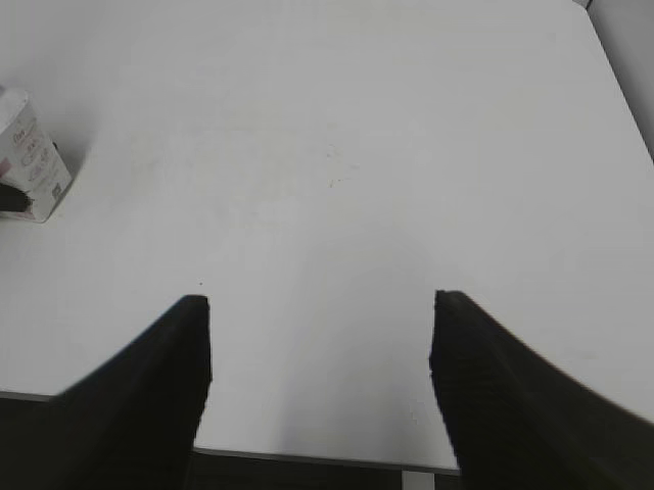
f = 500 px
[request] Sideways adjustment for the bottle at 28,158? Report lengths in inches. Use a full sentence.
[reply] Measured left/right from the fingertips, the bottle at 28,158 sits 8.4in to the left.
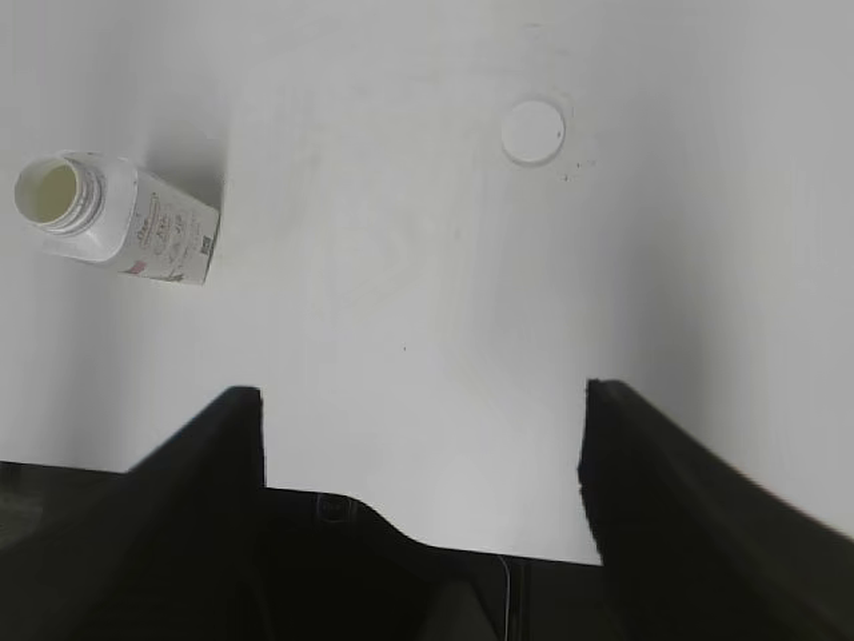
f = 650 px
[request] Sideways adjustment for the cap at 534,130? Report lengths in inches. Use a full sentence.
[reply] Measured left/right from the fingertips, the cap at 534,130 sits 3.0in to the right.
